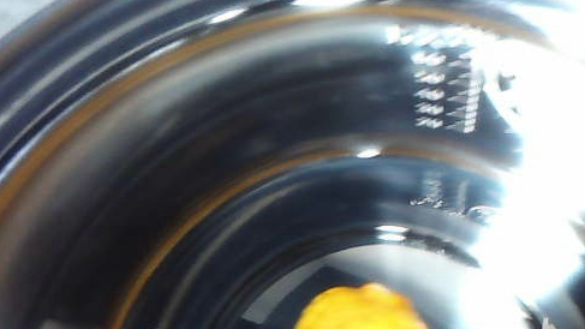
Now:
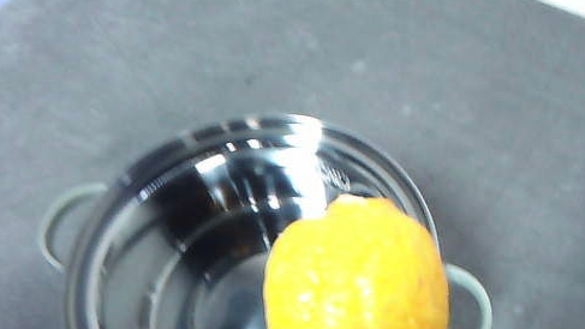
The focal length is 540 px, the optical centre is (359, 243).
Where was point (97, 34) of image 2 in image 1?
out of view
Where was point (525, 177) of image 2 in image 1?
out of view
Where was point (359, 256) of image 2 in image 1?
moved
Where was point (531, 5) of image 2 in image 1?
out of view
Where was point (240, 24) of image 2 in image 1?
out of view
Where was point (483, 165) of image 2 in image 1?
out of view
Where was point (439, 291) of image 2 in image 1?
moved
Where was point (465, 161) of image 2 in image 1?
out of view
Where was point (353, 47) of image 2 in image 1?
out of view
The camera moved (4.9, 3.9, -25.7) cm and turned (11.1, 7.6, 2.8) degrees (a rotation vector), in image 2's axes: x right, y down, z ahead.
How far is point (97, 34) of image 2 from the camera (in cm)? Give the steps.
Match in image 1: out of view, so can't triangulate
Depth ≈ 63.2 cm
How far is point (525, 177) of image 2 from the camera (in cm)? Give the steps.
Match in image 1: out of view, so can't triangulate
Depth ≈ 51.9 cm
